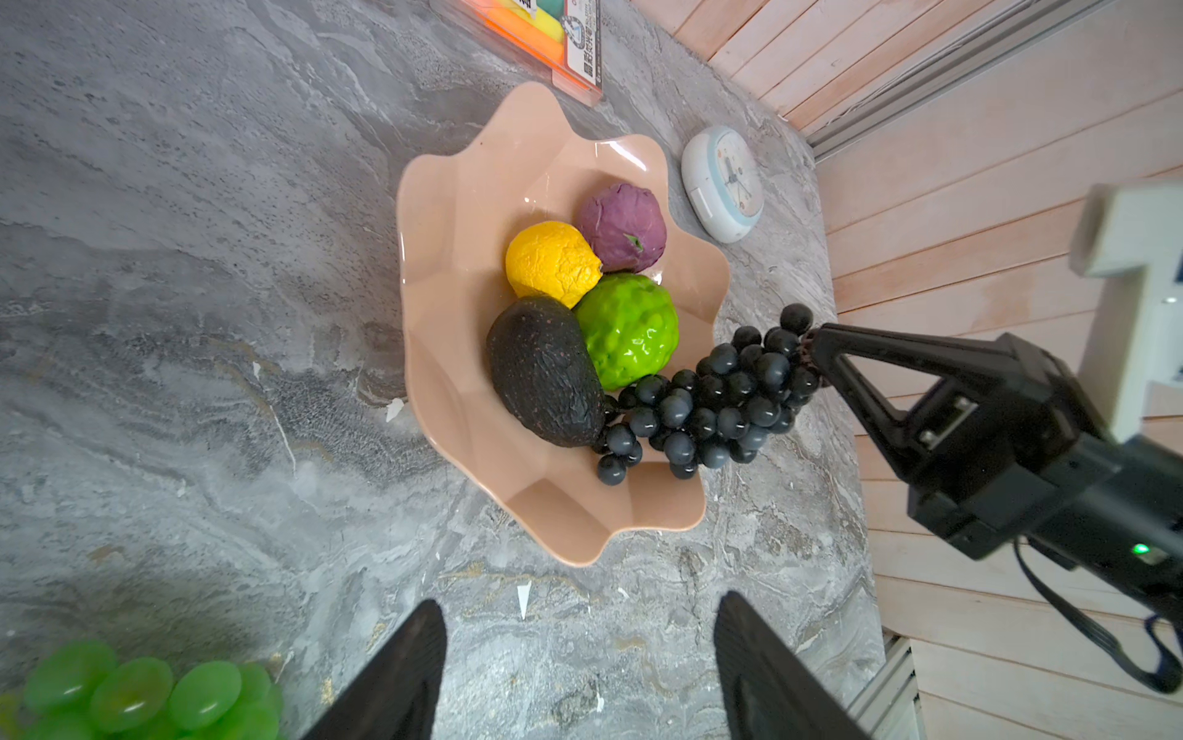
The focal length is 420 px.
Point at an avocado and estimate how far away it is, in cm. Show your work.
Pixel: (548, 389)
Endpoints: (516, 301), (569, 446)
Size in pixels = √((569 − 516)² + (446 − 301)²) = 154 px
Actual size ≈ 8.1 cm
Distance from the camera = focal length × actual size / size in pixels = 420 × 8.1 / 154 = 22.1 cm
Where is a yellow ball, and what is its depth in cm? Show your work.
Pixel: (552, 263)
Endpoints: (507, 252), (601, 273)
Size in pixels = √((601 − 507)² + (273 − 252)²) = 96 px
Actual size ≈ 5.8 cm
Distance from the camera = focal length × actual size / size in pixels = 420 × 5.8 / 96 = 25.4 cm
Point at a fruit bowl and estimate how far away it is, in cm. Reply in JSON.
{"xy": [524, 176], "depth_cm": 25.4}
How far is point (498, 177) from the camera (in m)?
0.239
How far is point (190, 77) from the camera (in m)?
0.191
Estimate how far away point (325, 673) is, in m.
0.192
